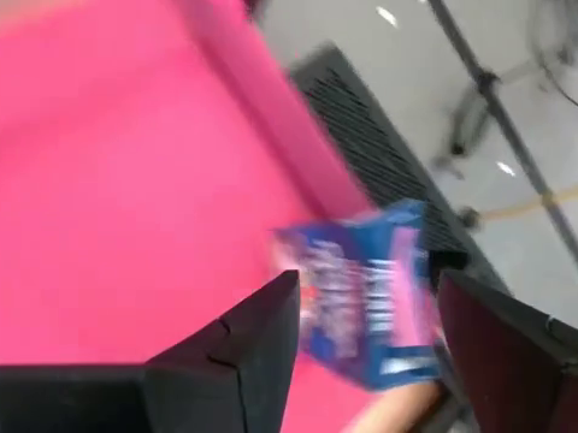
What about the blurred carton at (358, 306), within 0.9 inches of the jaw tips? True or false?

False.

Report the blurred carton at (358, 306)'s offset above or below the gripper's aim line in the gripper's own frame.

Down by 1.4 inches.

